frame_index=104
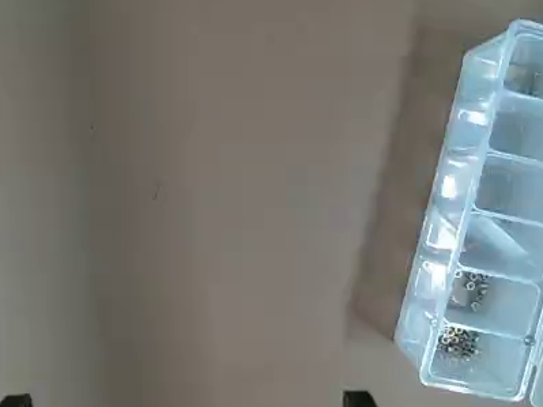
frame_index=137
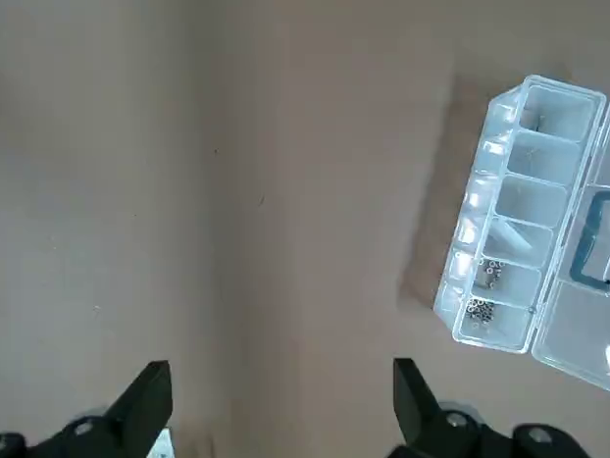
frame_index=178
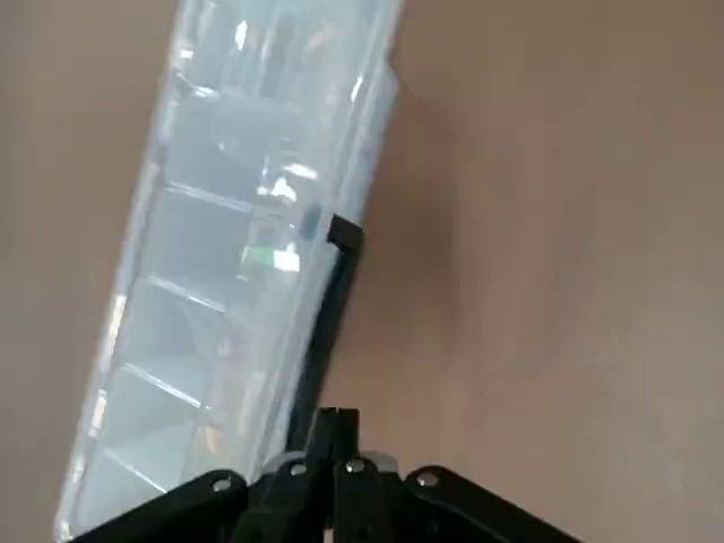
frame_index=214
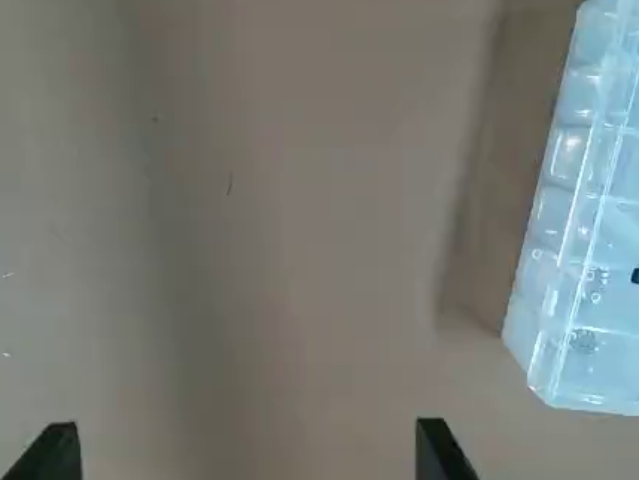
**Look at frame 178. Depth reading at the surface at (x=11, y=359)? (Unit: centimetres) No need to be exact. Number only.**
46

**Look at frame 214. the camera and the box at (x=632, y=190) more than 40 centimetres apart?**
yep

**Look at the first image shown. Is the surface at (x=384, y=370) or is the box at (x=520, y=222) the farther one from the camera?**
surface at (x=384, y=370)

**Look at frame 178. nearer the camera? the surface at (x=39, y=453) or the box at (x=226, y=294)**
box at (x=226, y=294)

